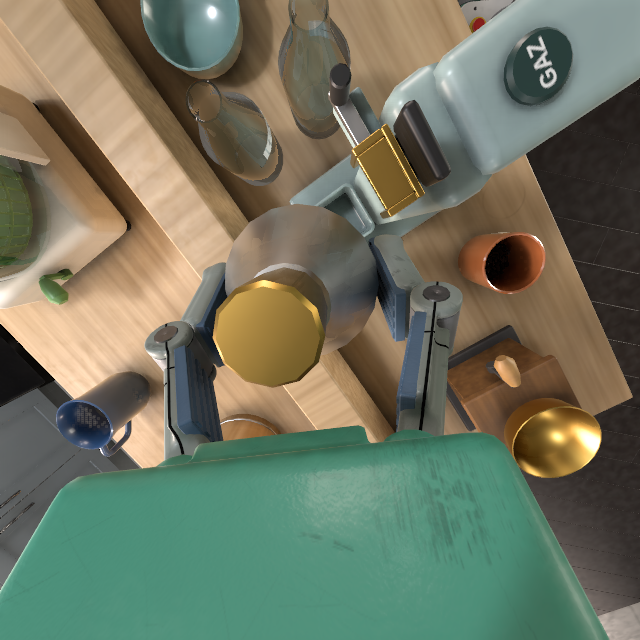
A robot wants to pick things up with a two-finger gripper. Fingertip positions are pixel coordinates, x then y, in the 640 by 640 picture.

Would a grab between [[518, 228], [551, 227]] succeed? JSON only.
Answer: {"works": false, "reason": "finger_hits_object"}

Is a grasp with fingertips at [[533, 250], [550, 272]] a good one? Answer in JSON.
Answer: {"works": false, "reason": "finger_hits_object"}

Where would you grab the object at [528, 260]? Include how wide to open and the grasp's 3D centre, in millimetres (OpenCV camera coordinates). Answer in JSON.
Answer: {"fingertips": [[481, 291], [492, 230]], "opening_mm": 90, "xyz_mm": [250, -88, 436]}

